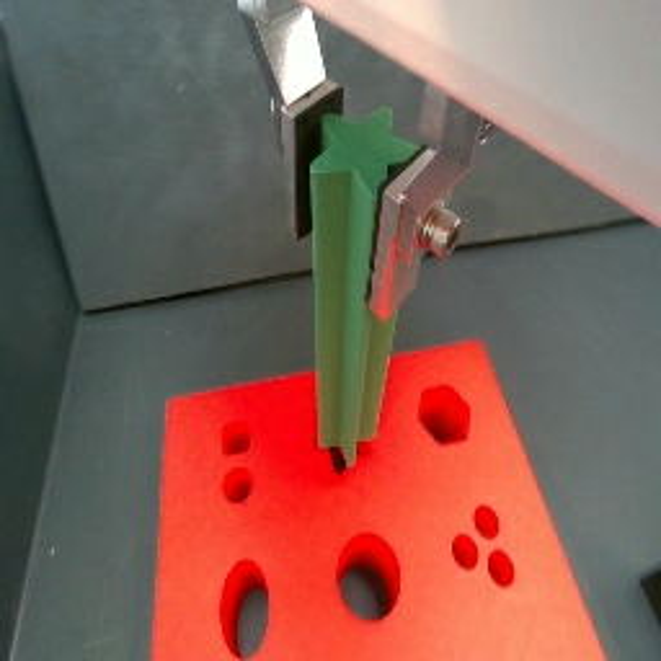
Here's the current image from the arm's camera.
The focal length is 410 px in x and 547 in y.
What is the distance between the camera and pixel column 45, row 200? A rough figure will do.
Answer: about 36 centimeters
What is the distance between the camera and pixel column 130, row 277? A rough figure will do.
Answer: about 38 centimeters
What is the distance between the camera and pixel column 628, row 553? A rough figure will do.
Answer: about 28 centimeters
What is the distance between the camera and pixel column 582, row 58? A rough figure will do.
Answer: about 6 centimeters
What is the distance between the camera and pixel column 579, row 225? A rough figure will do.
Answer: about 43 centimeters
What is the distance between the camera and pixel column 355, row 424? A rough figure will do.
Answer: about 19 centimeters
